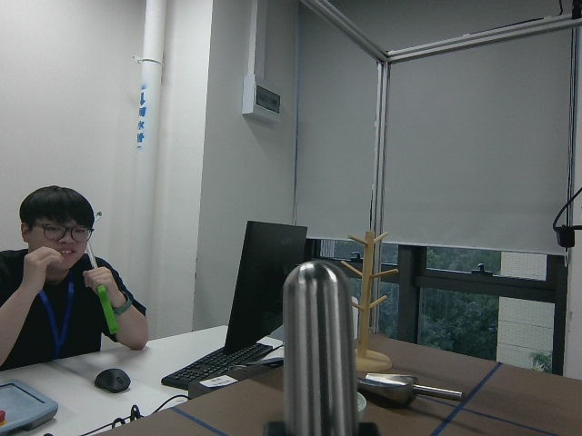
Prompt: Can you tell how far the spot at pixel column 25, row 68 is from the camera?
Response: Estimated at 2.29 m.

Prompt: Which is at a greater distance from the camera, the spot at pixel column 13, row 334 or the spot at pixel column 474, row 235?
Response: The spot at pixel column 474, row 235 lies farther out.

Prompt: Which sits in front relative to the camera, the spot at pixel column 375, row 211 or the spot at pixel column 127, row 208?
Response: The spot at pixel column 375, row 211, it seems.

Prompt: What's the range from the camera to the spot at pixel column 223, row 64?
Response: 2.55 m, roughly.

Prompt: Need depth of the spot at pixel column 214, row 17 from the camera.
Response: That's 2.47 m.

